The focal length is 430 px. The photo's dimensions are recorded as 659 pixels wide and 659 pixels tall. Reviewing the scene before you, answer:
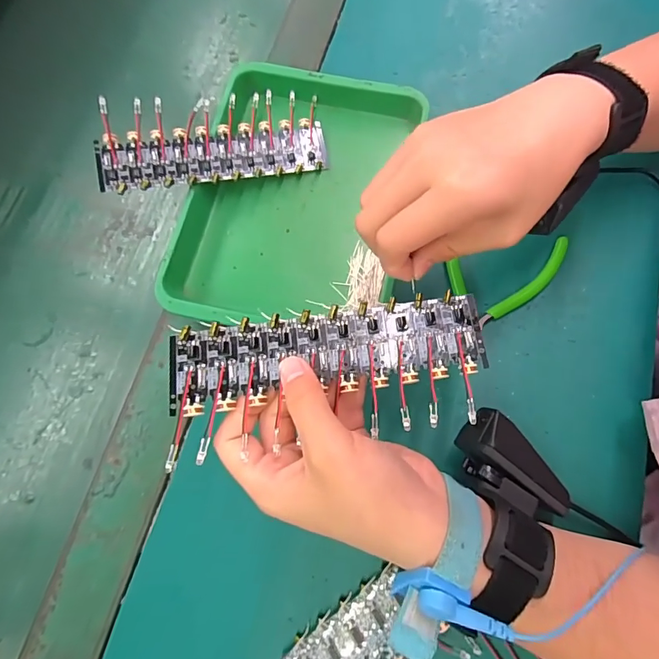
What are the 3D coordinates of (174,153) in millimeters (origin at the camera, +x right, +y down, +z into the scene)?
(-113, -133, 330)

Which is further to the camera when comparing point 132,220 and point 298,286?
point 132,220

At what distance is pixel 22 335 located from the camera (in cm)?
37.3

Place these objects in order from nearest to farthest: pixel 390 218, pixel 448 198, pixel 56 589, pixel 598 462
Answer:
pixel 448 198, pixel 390 218, pixel 598 462, pixel 56 589

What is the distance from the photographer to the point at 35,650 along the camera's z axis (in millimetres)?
311

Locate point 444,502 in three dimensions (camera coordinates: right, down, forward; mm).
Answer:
(55, 79, 204)

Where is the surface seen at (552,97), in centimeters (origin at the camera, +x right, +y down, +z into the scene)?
(11.4, -11.9, 19.7)

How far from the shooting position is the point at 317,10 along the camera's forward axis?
0.386m

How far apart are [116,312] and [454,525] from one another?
0.290 meters

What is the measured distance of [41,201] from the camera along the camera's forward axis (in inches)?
15.54

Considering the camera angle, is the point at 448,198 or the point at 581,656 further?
the point at 581,656

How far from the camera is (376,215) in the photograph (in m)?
0.207

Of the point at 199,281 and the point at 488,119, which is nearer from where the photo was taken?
the point at 488,119

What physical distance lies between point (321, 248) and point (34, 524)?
0.818 m

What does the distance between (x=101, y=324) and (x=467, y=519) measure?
299mm

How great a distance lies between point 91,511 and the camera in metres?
0.318

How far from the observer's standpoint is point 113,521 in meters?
0.317

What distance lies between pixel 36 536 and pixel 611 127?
1.006 m

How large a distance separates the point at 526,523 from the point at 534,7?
426 millimetres

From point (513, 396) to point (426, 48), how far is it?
1.000 feet

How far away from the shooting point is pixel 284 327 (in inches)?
9.33

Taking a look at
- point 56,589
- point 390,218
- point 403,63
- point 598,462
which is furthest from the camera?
point 403,63

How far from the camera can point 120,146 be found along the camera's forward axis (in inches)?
12.85
